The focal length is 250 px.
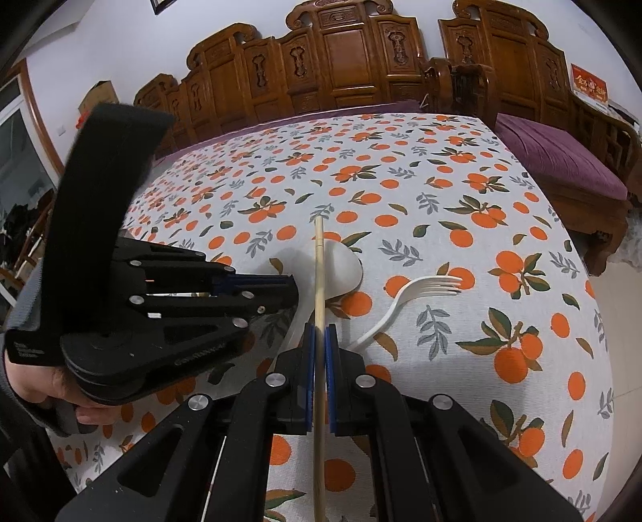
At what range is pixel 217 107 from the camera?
3.712 ft

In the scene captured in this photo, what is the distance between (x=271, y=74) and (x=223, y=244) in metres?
1.204

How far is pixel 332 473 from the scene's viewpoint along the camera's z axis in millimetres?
102

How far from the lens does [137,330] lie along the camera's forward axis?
0.073 meters

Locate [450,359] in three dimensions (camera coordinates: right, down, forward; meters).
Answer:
(0.080, 0.054, 0.129)

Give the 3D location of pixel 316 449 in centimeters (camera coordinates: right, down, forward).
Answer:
(-0.1, 8.0, 9.0)

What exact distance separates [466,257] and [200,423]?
200 mm

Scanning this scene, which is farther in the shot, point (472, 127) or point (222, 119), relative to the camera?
point (222, 119)

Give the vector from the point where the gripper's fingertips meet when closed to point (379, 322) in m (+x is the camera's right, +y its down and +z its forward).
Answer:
(0.038, -0.003, 0.025)

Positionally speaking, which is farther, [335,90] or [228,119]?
[228,119]

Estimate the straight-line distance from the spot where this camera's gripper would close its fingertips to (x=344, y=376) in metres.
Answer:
0.047

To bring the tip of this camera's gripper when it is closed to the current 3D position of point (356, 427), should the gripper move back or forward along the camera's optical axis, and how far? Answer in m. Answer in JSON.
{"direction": "back", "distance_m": 0.064}

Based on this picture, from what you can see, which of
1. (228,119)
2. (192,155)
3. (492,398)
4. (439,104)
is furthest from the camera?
(228,119)

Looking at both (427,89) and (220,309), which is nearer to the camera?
(220,309)

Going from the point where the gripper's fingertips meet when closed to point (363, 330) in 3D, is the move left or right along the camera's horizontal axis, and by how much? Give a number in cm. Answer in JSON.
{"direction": "right", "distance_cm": 2.8}

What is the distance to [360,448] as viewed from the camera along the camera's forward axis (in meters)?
0.109

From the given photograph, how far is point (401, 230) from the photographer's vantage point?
0.208m

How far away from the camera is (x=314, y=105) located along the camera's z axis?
100.5 cm

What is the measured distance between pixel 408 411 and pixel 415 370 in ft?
0.234

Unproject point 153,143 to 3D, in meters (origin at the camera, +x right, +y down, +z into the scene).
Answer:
(-0.048, -0.037, 0.052)

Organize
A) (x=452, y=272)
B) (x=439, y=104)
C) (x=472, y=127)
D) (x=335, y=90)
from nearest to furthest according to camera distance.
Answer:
(x=452, y=272), (x=472, y=127), (x=439, y=104), (x=335, y=90)

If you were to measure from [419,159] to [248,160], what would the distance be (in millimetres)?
306

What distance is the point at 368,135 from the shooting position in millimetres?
378

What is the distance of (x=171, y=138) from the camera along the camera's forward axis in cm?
133.8

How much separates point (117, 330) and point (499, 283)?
227mm

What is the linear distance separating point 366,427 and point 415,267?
0.454 ft

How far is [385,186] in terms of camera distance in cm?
25.9
